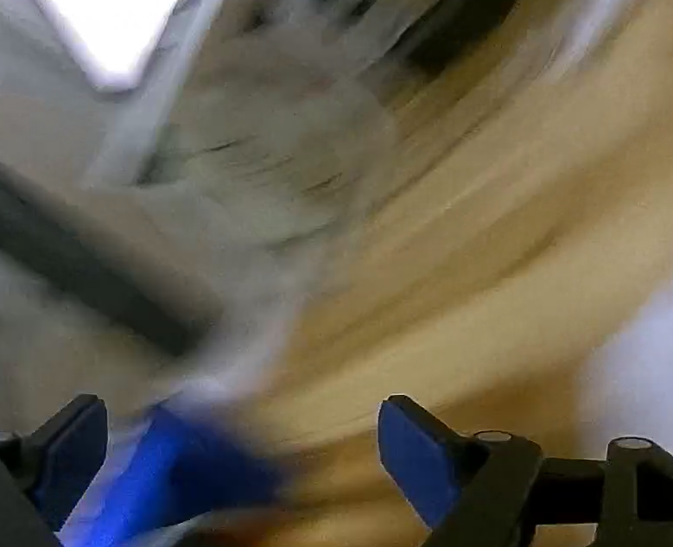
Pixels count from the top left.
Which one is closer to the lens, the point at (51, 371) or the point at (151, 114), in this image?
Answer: the point at (151, 114)
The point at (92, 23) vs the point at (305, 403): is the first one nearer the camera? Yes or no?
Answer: yes
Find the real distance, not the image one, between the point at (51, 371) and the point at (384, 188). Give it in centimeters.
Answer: about 45 cm
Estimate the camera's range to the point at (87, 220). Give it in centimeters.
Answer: about 58 cm
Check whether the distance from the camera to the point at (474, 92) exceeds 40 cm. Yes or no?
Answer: yes
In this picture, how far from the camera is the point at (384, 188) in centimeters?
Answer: about 59 cm
